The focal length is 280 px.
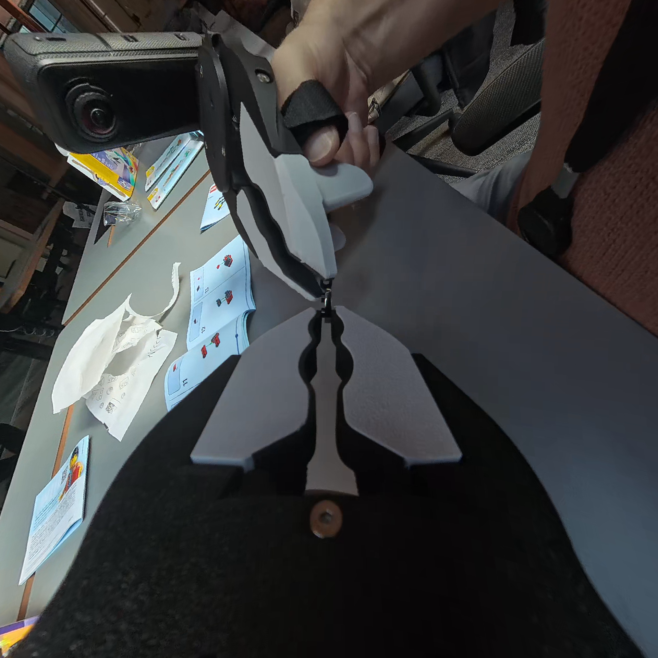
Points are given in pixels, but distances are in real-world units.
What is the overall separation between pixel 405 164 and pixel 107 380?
0.435 metres

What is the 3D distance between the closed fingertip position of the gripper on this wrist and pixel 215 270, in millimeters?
267

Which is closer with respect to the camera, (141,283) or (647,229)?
(647,229)

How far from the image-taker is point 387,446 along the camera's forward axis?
6.6 cm

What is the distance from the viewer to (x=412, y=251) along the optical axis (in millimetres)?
205

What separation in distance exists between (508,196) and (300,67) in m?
0.238

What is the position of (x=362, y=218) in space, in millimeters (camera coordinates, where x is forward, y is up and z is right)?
(247, 99, 30)

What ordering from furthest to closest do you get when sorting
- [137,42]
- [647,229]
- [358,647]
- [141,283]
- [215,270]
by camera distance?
1. [141,283]
2. [215,270]
3. [137,42]
4. [647,229]
5. [358,647]

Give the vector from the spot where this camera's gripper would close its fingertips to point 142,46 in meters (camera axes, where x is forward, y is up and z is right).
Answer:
(0.001, 0.138, -0.097)

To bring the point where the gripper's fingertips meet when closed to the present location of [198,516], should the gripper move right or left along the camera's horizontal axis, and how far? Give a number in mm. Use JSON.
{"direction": "left", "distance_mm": 23}

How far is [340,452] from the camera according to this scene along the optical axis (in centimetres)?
7.7

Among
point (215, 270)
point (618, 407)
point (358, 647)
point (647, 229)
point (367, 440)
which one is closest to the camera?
point (358, 647)

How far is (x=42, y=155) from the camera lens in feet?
12.030

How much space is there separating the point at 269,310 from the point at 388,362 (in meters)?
0.194

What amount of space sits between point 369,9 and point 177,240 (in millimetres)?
413

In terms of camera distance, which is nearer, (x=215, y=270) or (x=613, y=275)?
(x=613, y=275)

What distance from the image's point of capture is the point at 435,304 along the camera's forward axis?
0.590 feet

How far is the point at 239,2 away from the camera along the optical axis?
95.6 centimetres

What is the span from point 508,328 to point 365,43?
0.206 meters

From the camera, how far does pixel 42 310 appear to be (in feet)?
6.628

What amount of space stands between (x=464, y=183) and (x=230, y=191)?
307mm

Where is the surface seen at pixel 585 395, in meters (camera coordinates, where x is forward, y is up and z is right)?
(0.125, -0.030, 0.116)

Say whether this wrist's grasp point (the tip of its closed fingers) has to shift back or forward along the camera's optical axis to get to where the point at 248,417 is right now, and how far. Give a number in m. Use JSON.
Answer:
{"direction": "back", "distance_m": 0.071}

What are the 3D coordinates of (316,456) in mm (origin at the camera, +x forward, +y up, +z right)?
(184, -85, -8)

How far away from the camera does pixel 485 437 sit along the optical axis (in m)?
0.068

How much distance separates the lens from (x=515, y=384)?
140 mm

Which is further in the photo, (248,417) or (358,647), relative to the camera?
(248,417)
